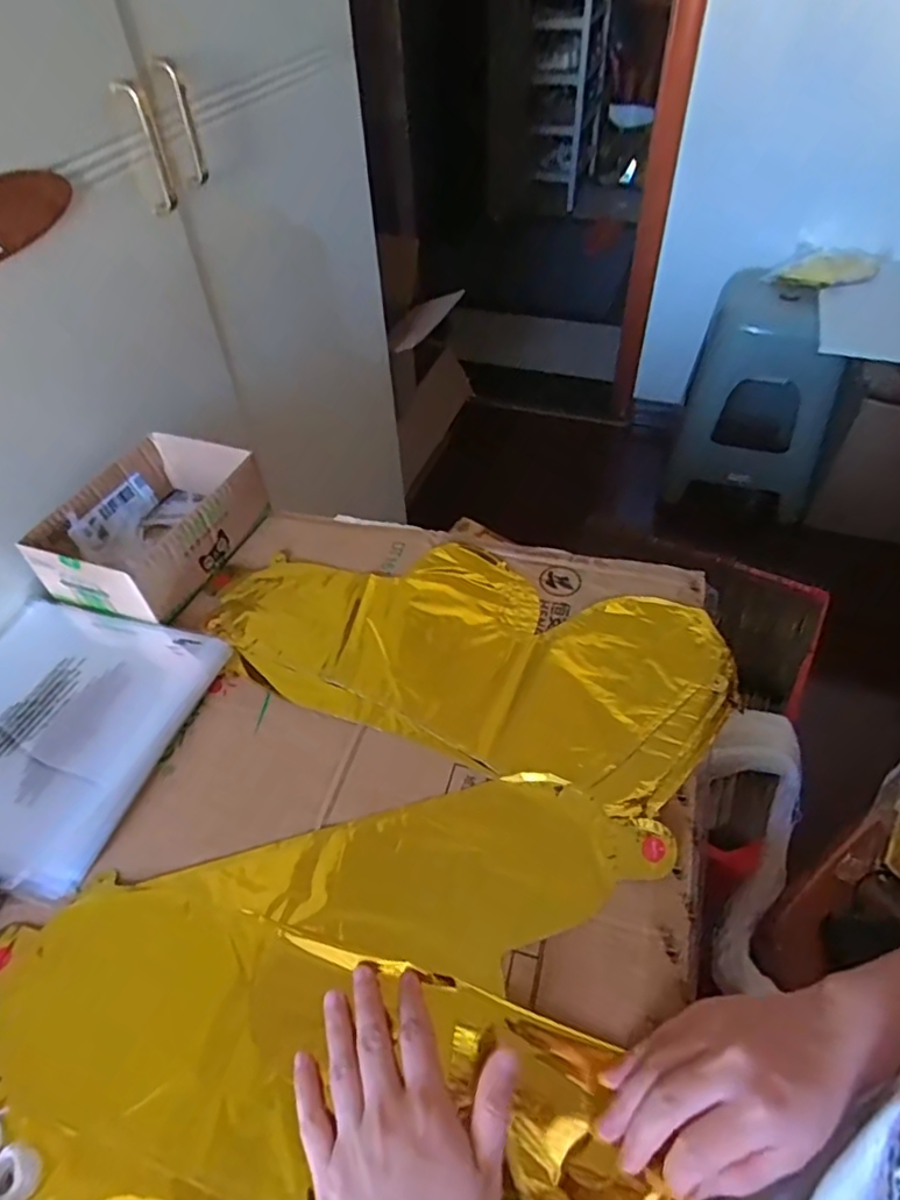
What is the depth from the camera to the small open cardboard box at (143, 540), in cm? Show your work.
Opposite edges: (59, 601), (248, 450)
Actual size across the view ~ 22.5 cm
Size in pixels = sqrt((248 - 59)**2 + (601 - 450)**2) = 242 px
Focal length ~ 650 px
Depth = focal length * actual size / size in pixels = 650 * 22.5 / 242 = 60.4 cm
